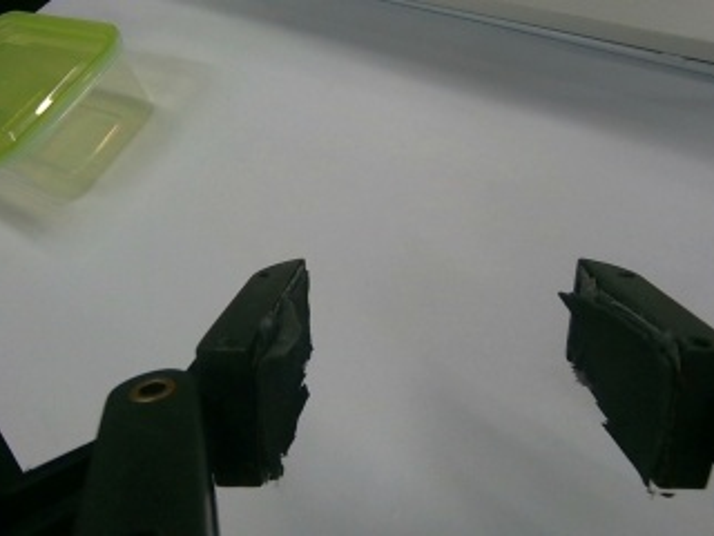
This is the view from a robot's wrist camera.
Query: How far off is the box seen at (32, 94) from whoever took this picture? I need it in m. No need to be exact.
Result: 0.28
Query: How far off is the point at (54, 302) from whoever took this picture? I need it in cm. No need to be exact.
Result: 27
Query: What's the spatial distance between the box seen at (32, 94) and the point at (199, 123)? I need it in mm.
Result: 85
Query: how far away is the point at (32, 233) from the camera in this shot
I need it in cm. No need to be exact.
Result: 30
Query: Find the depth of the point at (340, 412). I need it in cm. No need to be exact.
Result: 18
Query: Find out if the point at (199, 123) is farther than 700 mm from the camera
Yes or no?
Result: no
